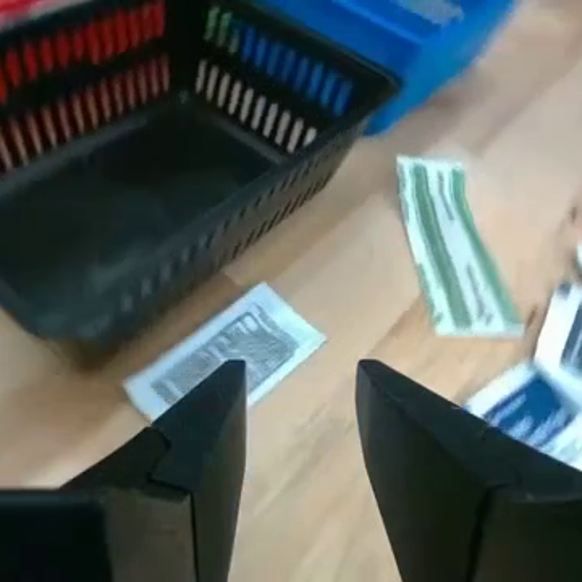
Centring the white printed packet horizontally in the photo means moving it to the left.
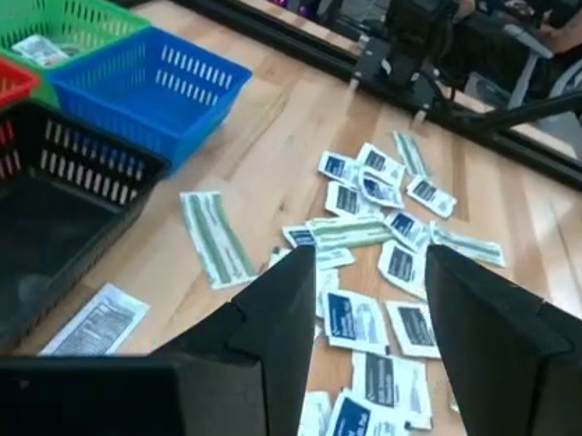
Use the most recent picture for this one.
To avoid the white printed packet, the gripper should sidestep left.
